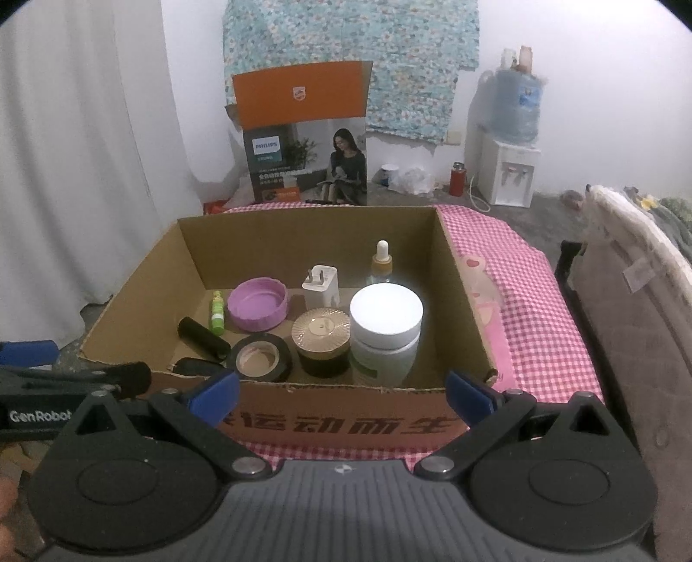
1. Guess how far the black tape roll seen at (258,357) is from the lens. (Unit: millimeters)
314mm
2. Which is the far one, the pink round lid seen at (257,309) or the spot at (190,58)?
The spot at (190,58)
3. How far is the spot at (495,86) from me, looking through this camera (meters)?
1.219m
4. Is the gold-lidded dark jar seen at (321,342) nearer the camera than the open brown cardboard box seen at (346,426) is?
No
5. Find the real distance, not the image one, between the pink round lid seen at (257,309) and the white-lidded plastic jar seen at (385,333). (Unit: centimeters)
20.7cm
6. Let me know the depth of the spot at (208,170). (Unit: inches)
52.8in
